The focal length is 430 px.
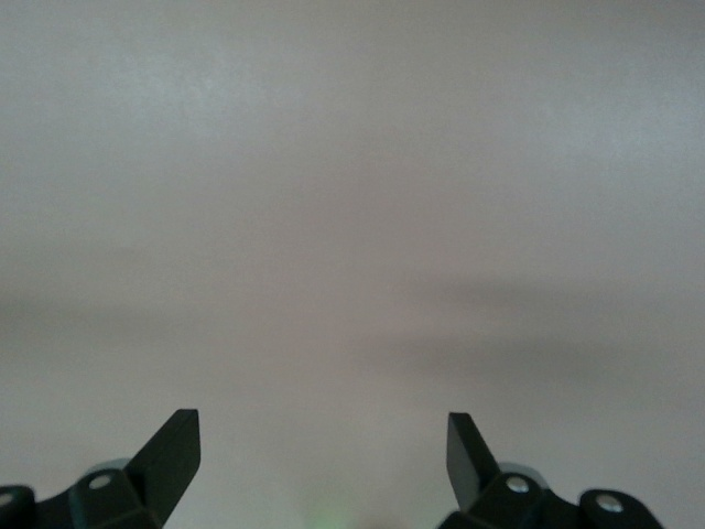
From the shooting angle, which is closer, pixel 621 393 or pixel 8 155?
pixel 8 155

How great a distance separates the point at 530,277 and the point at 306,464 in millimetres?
395

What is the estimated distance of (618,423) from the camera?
0.58 metres

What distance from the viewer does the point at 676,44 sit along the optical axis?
473 millimetres

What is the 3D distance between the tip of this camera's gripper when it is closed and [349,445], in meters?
0.46

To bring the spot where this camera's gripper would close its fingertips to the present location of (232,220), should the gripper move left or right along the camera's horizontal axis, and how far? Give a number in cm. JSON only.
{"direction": "left", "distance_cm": 13.8}

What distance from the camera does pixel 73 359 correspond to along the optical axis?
56.0 centimetres

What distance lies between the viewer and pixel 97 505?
0.10 m

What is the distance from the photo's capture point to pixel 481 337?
1.810 ft

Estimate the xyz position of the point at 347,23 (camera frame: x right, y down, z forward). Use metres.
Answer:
(-0.009, -0.269, 0.469)

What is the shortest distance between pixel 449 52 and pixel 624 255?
12.82 inches

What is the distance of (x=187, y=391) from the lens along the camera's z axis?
570 millimetres

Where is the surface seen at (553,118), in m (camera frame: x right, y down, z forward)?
(0.230, -0.171, 0.491)

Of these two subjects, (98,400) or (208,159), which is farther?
(98,400)

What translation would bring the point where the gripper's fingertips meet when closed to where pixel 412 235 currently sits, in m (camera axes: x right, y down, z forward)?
(0.081, -0.097, 0.358)

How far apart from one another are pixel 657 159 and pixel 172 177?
1.893ft

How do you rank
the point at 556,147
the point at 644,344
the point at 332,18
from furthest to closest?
the point at 644,344 > the point at 556,147 > the point at 332,18

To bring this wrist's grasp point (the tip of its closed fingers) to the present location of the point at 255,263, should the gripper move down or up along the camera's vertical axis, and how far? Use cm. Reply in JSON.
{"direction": "up", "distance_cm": 6.3}

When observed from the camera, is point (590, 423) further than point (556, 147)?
Yes

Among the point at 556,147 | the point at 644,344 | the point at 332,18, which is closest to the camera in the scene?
the point at 332,18

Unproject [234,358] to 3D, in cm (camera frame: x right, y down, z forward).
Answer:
(-15.9, 12.1, 55.9)

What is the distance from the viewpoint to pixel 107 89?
1.590 ft

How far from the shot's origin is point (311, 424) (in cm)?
58.1

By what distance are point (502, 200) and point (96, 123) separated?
488 mm

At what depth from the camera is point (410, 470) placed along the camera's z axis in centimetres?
59.7

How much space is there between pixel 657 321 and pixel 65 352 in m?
0.77

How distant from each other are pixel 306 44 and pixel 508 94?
0.772 ft
